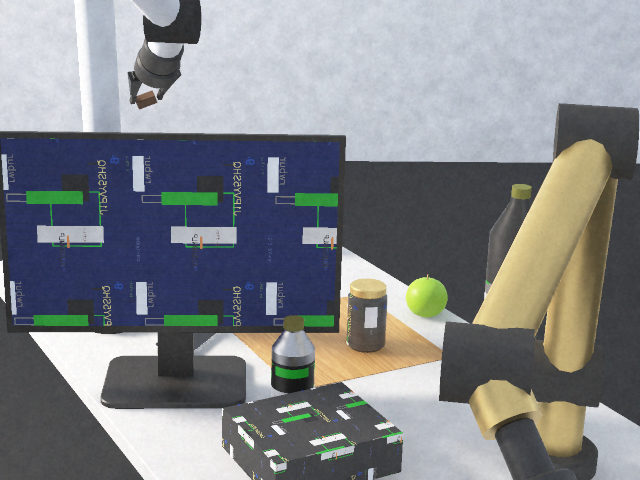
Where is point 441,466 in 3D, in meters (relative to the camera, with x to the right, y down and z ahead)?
(0.168, 0.314, 1.622)

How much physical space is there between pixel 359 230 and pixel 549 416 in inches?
123.21

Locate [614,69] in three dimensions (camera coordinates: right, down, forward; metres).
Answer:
(1.406, -0.814, 5.589)

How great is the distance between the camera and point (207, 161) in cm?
171.6

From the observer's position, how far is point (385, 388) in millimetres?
1843

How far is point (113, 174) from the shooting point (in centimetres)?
171.5

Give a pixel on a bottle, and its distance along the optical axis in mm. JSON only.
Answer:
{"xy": [292, 359], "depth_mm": 1700}

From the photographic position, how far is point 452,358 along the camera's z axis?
118.8cm

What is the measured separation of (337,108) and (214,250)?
12.669 feet

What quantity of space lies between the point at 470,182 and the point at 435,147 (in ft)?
1.215

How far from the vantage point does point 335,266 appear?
5.848ft

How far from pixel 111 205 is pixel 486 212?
337.8 centimetres

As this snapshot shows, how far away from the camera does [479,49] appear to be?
217.05 inches

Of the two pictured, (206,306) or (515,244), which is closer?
(515,244)

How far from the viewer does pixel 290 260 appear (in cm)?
177.5

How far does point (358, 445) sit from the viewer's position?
1552 millimetres

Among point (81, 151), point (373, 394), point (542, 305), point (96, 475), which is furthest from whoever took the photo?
point (96, 475)

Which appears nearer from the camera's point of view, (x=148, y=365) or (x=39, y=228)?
(x=39, y=228)

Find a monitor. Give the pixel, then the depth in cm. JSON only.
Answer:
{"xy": [171, 247], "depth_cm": 175.7}
